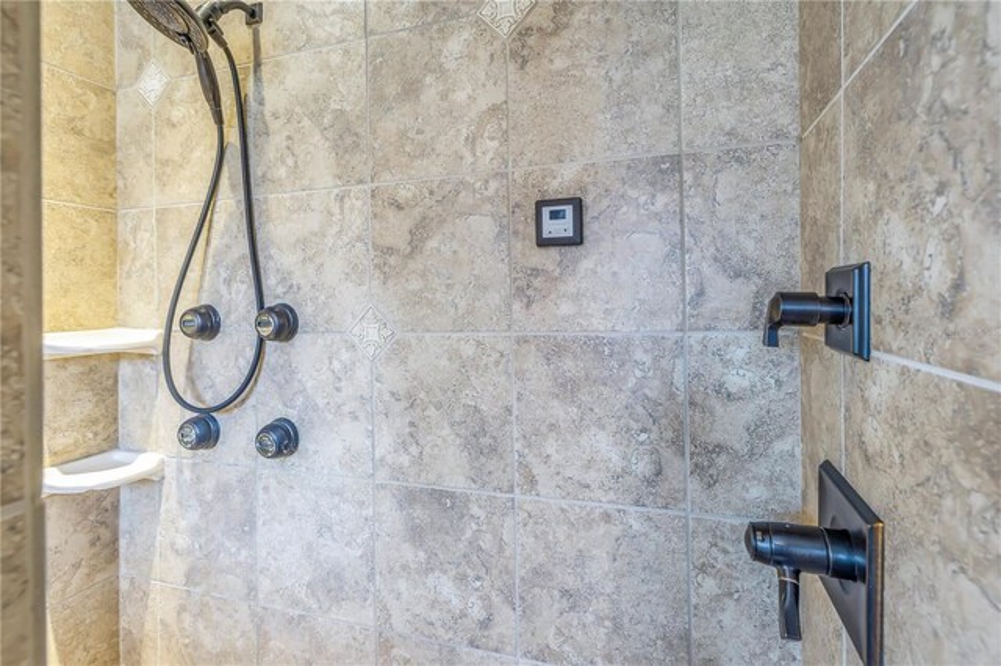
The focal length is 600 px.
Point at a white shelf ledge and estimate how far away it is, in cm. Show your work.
Position in the image: (102, 472)
Edge pixels: (43, 482), (161, 461)
Span in the image = sqrt((161 - 43)**2 + (482 - 461)**2) = 120 px
True span ~ 26.7 cm
Depth = focal length * true span / span in the image = 600 * 26.7 / 120 = 133.5 cm
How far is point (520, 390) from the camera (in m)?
1.113
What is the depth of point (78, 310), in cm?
137.7
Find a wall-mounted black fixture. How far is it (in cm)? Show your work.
Position in the image: (828, 311)
Edge pixels: (765, 319), (868, 305)
Span in the image = sqrt((868 - 765)**2 + (319 - 305)**2) = 104 px
True span ~ 12.1 cm
Depth = focal length * true span / span in the image = 600 * 12.1 / 104 = 69.8 cm
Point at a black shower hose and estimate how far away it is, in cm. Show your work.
Position in the image: (194, 247)
Edge pixels: (204, 413), (232, 53)
Span in the image = sqrt((232 - 204)**2 + (413 - 53)**2) = 361 px
True span ~ 77.8 cm
Depth = focal length * true span / span in the image = 600 * 77.8 / 361 = 129.3 cm
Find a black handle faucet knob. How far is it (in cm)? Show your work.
Position in the image: (803, 311)
Edge pixels: (765, 319), (850, 304)
Span in the image = sqrt((850 - 765)**2 + (319 - 304)**2) = 86 px
True span ~ 10.0 cm
Depth = focal length * true span / span in the image = 600 * 10.0 / 86 = 69.8 cm
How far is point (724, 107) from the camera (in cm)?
99.0
